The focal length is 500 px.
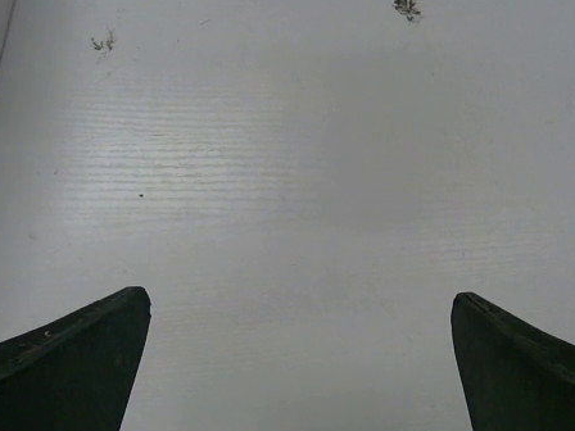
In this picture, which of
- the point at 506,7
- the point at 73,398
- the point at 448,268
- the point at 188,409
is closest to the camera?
the point at 73,398

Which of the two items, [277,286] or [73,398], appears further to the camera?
[277,286]

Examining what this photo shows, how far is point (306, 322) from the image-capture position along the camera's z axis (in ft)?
1.01

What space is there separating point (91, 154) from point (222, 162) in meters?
0.08

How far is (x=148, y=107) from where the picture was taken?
320mm

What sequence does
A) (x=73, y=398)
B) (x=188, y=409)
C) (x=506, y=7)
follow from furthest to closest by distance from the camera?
(x=506, y=7)
(x=188, y=409)
(x=73, y=398)

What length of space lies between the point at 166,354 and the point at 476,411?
8.62 inches

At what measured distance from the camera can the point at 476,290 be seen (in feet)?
1.04

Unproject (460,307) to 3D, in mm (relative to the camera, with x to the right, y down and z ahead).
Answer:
(49, 26, 138)

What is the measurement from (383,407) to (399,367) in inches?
1.05

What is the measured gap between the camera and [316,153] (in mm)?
322

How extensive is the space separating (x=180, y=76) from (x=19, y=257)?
0.15 meters

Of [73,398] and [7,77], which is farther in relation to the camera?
[7,77]

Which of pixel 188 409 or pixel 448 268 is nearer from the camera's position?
pixel 188 409

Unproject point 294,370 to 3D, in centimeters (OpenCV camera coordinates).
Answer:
(0.5, 9.5, 30.3)

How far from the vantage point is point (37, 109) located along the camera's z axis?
316 millimetres

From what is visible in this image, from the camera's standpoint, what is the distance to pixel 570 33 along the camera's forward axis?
34.4 cm

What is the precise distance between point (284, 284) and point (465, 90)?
0.579 feet

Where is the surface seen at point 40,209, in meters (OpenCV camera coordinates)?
(-0.148, -0.003, 0.308)

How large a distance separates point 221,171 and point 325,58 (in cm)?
10.1

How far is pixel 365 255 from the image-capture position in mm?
315

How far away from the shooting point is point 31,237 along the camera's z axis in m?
0.30

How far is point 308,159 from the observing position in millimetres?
322
